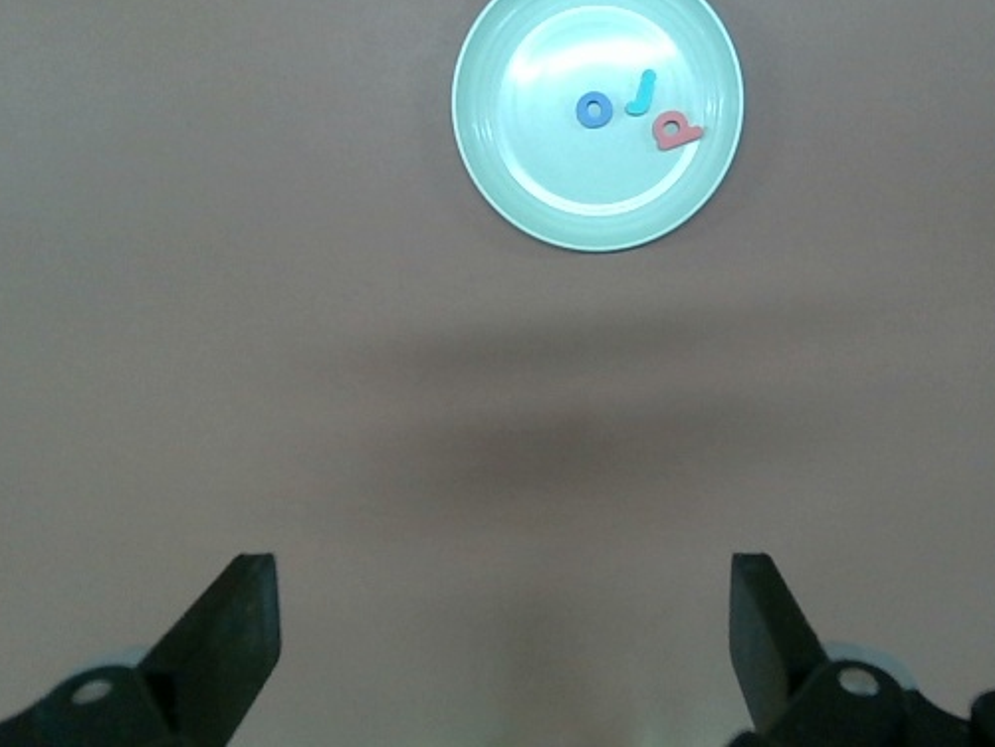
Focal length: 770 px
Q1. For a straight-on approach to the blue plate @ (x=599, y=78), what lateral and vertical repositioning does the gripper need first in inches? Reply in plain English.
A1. Needs 1.6 inches to the right and 6.7 inches up to point at the blue plate.

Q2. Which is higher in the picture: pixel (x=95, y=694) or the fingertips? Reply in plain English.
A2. In the picture, the fingertips appear higher than pixel (x=95, y=694).

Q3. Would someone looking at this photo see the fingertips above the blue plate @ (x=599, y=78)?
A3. No.

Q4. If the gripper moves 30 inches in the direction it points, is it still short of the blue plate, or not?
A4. No

